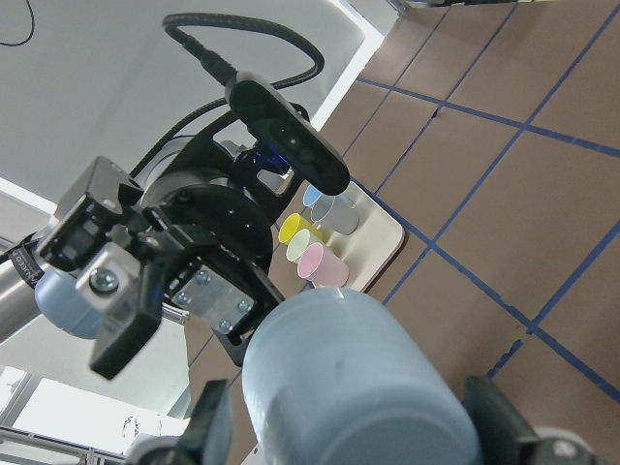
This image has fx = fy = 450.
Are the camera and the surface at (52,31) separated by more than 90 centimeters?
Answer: Yes
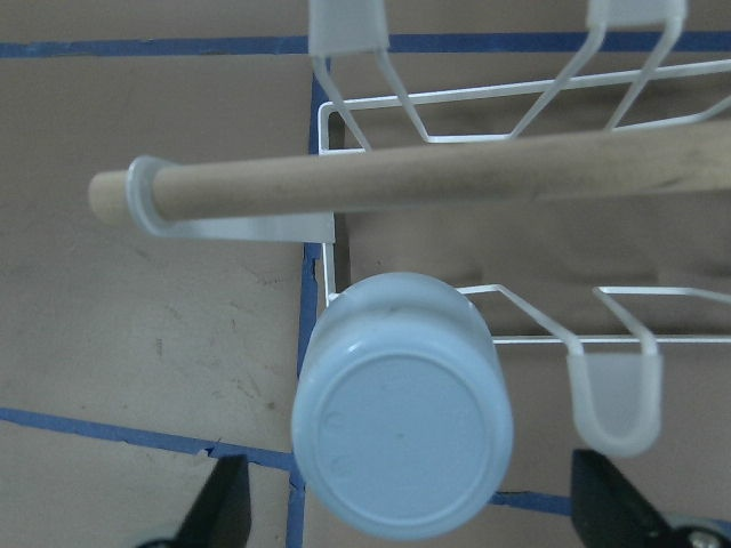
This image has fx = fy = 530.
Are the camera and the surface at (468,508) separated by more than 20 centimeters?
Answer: No
